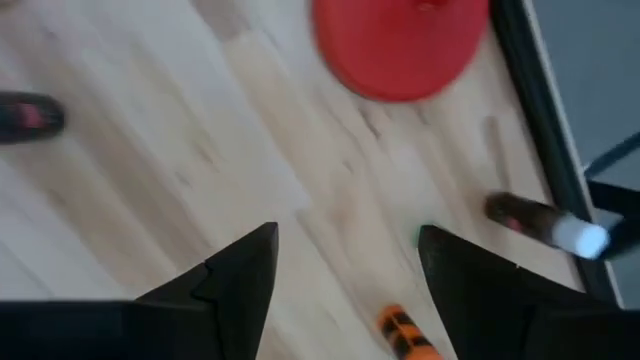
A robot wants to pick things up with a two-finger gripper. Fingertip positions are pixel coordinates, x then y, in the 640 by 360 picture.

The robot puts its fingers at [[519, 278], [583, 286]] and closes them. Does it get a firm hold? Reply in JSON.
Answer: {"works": false, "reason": "misses"}

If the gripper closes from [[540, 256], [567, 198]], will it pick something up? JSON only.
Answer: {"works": true}

